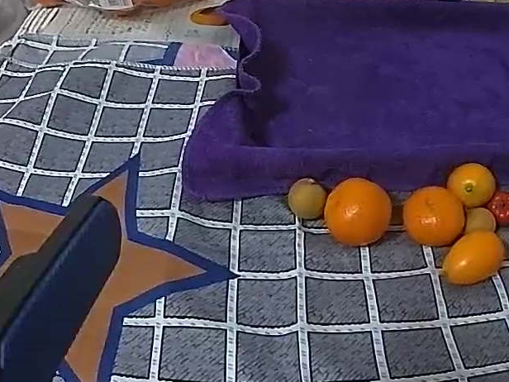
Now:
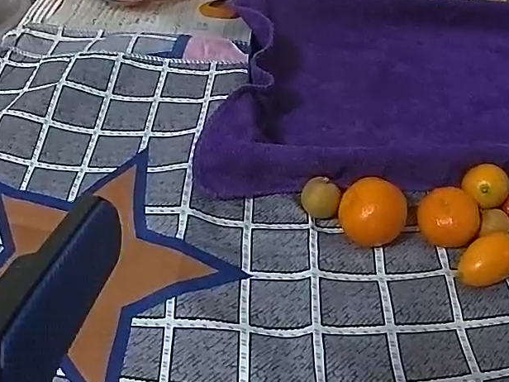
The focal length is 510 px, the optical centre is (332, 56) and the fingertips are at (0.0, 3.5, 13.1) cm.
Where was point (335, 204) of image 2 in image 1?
[320, 204]
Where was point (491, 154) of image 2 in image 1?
[476, 153]
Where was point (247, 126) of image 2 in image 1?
[234, 130]
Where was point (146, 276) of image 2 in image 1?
[138, 277]
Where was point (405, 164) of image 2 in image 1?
[391, 165]
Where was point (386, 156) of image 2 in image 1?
[371, 157]
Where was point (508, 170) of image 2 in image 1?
[493, 169]
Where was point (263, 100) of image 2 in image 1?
[250, 104]
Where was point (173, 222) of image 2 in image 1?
[162, 224]
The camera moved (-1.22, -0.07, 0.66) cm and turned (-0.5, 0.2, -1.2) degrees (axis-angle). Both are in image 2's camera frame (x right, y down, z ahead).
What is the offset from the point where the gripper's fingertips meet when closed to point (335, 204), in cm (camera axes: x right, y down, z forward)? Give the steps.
In image 1: (320, 204)
Lens distortion: small
Corrected for the turn = (320, 204) rotated by (0.5, -0.2, 1.2) degrees = (315, 199)
Parallax in x = 315 - 335 = -20 px
Pixels from centre = 315 - 332 = -17 px
Depth = (focal length × move right - pixels from centre × move ahead) / parallax = (510 × (-1.22) - (-17) × 0.66) / (-20) = (-622.2 - (-11.22)) / (-20) = -610.98 / (-20) = 30.5 cm
Right of the camera ≈ 0.2 cm
Down from the camera ≈ 9.1 cm
From the fingertips = (right, down, depth) - fingertips = (0.2, 9.1, 30.5) - (0.0, 3.5, 13.1) = (0.2, 5.6, 17.4) cm
Is that point where the fingertips would close? no
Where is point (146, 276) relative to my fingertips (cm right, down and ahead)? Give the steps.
In image 1: (138, 277)
Lens distortion: too large to triangulate
Depth by eye ≈ 26.5 cm
Right of the camera ≈ -10.9 cm
Down from the camera ≈ 12.9 cm
From the fingertips = (right, down, depth) - fingertips = (-10.9, 12.9, 26.5) - (0.0, 3.5, 13.1) = (-10.9, 9.4, 13.4) cm
Is that point where the fingertips would close? no
